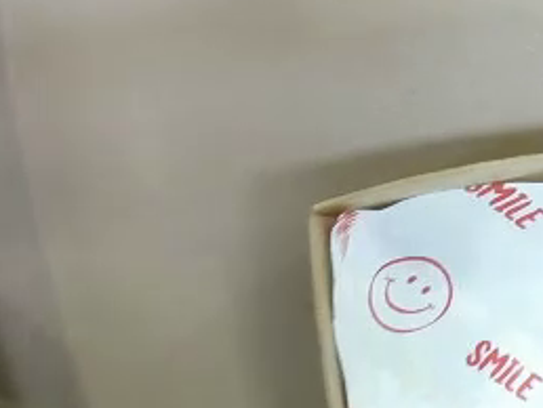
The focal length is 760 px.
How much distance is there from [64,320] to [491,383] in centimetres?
9.9

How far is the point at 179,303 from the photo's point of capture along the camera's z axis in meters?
0.168

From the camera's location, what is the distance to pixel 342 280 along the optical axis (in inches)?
6.05

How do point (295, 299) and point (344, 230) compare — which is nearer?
point (344, 230)

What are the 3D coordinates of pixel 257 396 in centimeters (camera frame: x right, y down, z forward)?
(-0.4, 4.3, 17.0)

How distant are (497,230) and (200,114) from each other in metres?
0.067

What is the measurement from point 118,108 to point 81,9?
0.023 meters

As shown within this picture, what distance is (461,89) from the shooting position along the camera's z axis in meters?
0.156

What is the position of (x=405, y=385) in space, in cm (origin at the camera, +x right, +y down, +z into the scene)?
(2.9, 4.0, 16.4)

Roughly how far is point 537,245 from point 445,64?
44 mm

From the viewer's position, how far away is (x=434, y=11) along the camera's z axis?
0.506ft

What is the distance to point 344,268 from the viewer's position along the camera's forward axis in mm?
151

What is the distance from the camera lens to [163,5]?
6.20 inches

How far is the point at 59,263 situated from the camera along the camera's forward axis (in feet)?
0.550

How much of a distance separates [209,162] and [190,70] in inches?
0.79

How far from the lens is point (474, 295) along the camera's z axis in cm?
16.0

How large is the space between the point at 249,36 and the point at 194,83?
1.5 cm

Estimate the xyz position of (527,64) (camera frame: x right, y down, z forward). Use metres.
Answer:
(0.053, -0.031, 0.154)

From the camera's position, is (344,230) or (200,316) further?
(200,316)

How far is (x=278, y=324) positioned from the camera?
0.167 metres
